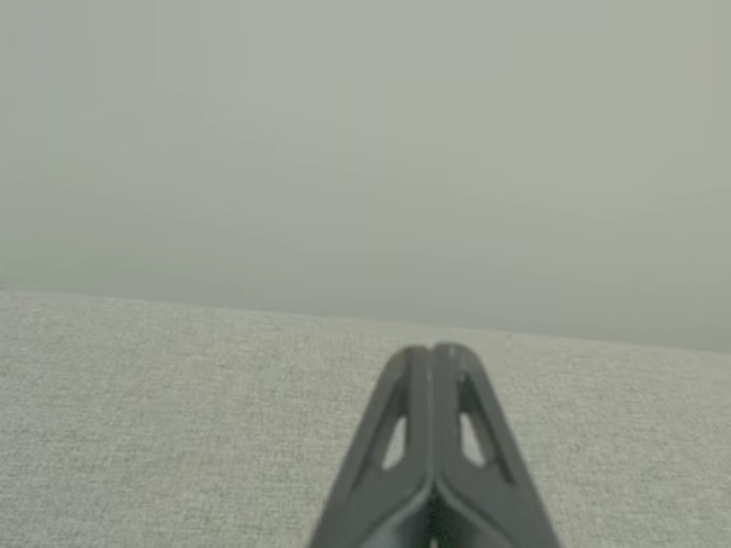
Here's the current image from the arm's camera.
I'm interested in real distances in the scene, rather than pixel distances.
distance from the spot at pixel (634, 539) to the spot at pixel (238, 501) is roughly 6 inches
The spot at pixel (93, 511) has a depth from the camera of 12 inches.
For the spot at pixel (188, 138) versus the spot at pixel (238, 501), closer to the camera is the spot at pixel (238, 501).
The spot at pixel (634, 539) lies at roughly 12 inches from the camera.
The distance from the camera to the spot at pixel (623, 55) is 25 inches.
